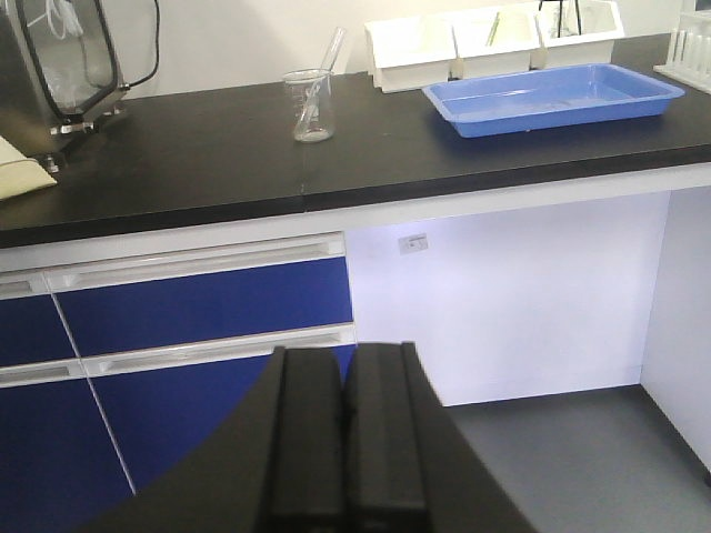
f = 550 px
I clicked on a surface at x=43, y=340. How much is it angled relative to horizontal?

around 88 deg

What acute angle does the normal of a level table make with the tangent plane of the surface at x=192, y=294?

around 2 deg

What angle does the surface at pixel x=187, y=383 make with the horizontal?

around 88 deg

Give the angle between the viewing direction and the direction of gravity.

around 60 deg

